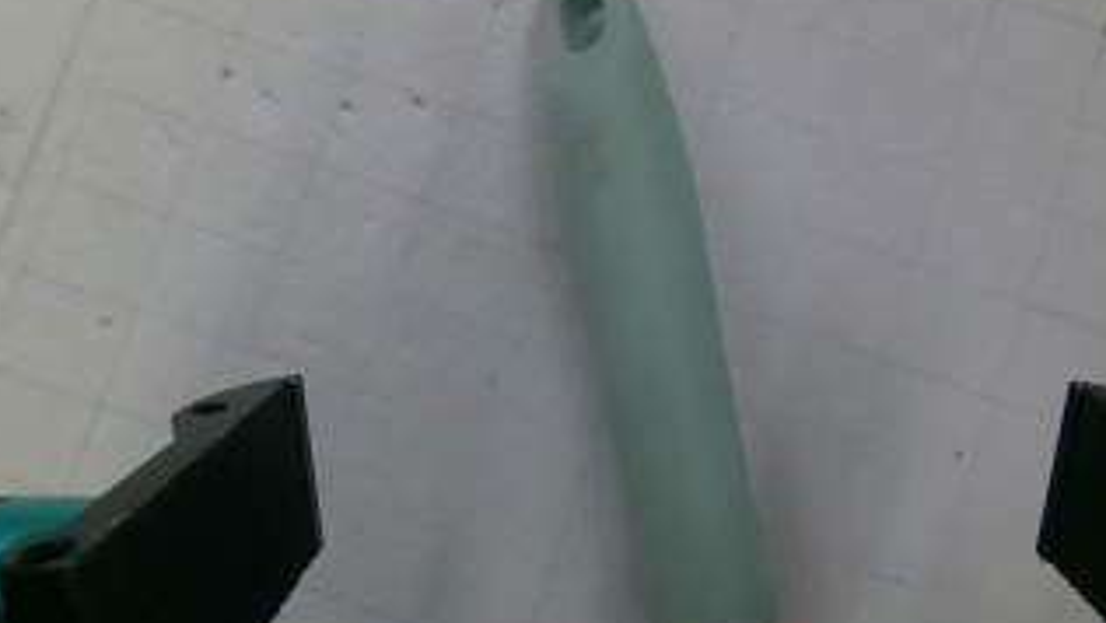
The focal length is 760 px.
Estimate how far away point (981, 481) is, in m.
0.150
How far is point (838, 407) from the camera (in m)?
0.150
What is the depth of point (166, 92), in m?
0.153
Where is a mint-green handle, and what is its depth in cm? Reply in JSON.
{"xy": [624, 183], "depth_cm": 13.0}
